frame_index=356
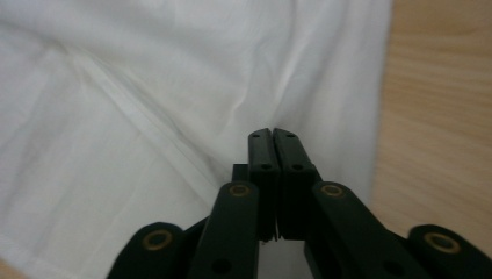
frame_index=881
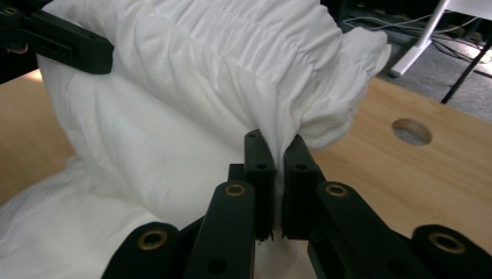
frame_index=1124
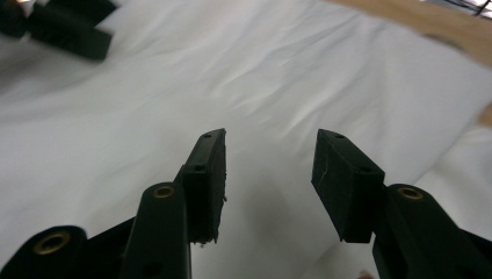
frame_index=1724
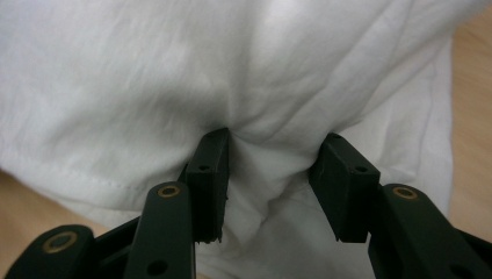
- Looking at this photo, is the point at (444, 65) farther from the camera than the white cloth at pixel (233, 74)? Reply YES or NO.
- YES
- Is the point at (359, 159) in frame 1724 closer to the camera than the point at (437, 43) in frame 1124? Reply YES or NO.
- YES
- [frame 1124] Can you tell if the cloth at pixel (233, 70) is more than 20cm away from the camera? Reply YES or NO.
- YES
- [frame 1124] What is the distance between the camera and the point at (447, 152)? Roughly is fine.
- 19cm
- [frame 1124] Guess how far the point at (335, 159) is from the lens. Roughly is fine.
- 9cm
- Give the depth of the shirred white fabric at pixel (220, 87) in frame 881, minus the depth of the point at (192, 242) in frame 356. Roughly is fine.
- 4cm
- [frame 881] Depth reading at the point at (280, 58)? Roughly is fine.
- 10cm
